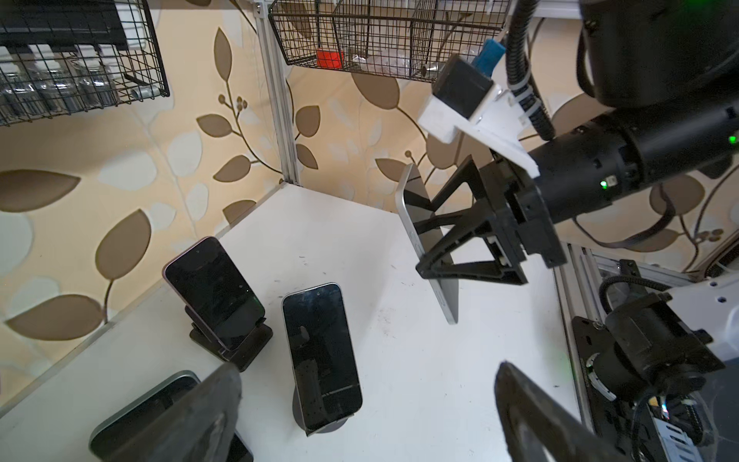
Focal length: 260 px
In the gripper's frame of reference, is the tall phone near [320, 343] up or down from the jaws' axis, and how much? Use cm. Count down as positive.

15.9

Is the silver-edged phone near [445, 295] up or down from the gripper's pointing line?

down

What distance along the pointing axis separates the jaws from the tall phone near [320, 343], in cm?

15.3

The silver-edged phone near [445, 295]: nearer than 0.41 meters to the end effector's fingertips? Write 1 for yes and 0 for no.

1

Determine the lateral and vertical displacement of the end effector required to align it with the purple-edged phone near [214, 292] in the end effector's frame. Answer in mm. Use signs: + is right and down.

[-201, 133]

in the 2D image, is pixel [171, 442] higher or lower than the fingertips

lower

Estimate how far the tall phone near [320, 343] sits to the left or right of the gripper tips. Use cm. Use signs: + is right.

-5.5

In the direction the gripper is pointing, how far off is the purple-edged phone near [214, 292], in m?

0.211

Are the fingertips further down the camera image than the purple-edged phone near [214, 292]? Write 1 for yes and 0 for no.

1

